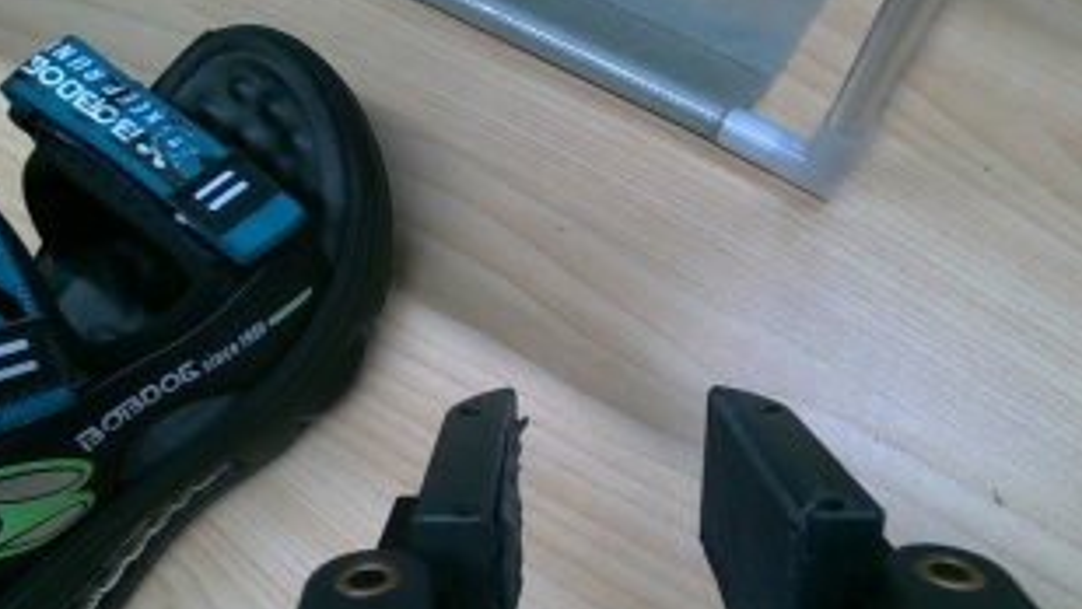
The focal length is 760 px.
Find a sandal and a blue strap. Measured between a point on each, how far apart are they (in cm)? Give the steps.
Sandal: pixel (50, 393), depth ≈ 13.3 cm
Blue strap: pixel (78, 99), depth ≈ 15.6 cm
Difference in the image plane ≈ 6.2 cm
Depth difference = 15.6 - 13.3 = 2.3 cm
Total distance = sqrt(difference in the image plane^2 + depth difference^2) = sqrt(6.2^2 + 2.3^2) = 6.6 cm
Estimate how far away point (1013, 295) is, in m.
0.20
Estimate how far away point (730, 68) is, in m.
0.22
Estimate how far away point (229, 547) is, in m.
0.19
